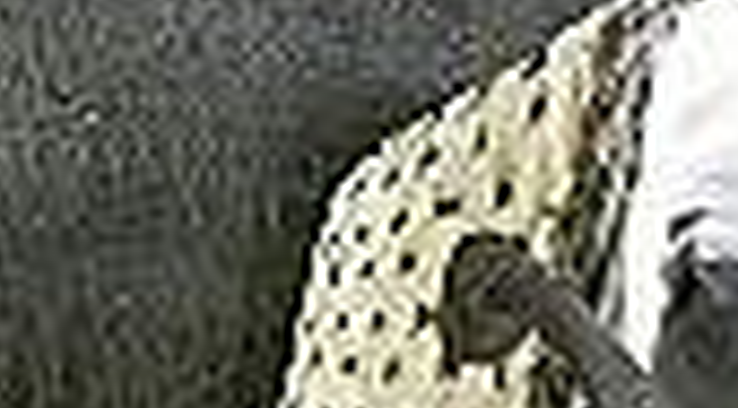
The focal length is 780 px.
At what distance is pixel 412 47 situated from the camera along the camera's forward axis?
13.65 inches

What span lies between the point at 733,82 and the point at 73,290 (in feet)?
0.698

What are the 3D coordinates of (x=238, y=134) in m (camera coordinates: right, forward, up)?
(-0.051, 0.307, 0.027)

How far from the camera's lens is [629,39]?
16.4 centimetres

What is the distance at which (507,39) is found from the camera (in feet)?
1.204

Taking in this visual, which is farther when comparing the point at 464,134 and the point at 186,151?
the point at 186,151

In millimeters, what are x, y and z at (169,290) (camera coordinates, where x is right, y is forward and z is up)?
(-74, 281, -32)

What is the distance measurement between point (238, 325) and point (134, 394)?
0.046 m

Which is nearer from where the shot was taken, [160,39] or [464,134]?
[464,134]

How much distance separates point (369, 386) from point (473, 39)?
19.8 cm

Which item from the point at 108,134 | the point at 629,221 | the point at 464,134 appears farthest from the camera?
the point at 108,134

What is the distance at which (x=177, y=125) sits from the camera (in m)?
0.299

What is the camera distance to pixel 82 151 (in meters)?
0.282

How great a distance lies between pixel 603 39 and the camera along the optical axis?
0.169 meters

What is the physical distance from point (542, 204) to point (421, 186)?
6.4 cm

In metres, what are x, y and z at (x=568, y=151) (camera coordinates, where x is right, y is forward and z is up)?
(0.040, 0.162, 0.010)

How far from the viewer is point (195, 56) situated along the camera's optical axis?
0.308 meters

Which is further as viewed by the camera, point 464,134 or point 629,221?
point 464,134

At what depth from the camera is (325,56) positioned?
1.083 ft

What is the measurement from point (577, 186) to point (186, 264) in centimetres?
17.1

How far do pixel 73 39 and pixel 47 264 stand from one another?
0.280 ft

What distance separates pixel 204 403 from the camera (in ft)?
0.906

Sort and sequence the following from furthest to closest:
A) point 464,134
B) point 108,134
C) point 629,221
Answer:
point 108,134
point 464,134
point 629,221
